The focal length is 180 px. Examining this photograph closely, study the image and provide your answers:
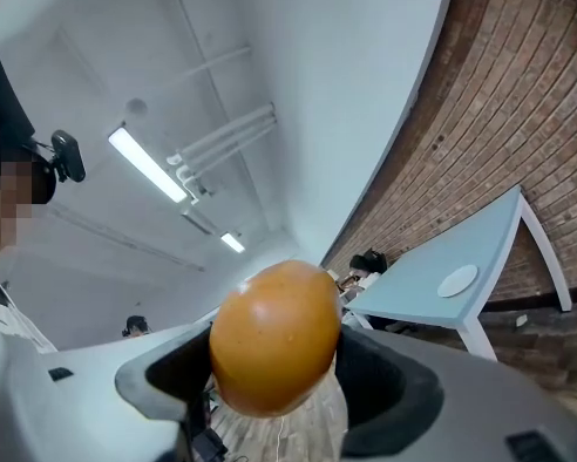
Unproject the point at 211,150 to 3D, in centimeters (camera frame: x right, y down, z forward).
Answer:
(-83.7, -90.1, 176.2)

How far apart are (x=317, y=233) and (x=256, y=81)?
8.214 feet

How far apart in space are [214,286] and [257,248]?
5.684 feet

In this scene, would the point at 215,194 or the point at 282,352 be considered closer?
the point at 282,352

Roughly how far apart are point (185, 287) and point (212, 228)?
9.628 feet

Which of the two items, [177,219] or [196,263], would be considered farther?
[196,263]

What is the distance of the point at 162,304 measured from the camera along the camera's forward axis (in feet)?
13.035

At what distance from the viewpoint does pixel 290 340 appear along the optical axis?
0.210 ft

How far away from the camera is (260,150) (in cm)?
263.0

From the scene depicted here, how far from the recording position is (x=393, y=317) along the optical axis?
0.722m

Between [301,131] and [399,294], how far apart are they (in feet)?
5.481

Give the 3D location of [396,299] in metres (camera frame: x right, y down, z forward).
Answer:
(0.550, 0.338, 0.789)

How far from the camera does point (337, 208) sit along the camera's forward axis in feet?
6.726

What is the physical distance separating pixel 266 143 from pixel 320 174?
120.3cm

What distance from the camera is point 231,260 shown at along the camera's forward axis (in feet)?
16.768

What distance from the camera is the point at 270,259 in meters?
5.074

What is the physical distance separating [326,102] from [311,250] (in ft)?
11.143

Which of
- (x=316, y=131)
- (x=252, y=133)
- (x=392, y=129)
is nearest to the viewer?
(x=392, y=129)

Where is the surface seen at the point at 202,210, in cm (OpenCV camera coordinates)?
(-123.9, -30.4, 236.9)

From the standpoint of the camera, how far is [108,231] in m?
1.962

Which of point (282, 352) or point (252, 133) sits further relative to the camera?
point (252, 133)

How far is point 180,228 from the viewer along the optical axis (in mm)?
3060

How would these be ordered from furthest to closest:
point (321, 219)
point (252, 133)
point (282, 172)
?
point (282, 172) → point (321, 219) → point (252, 133)
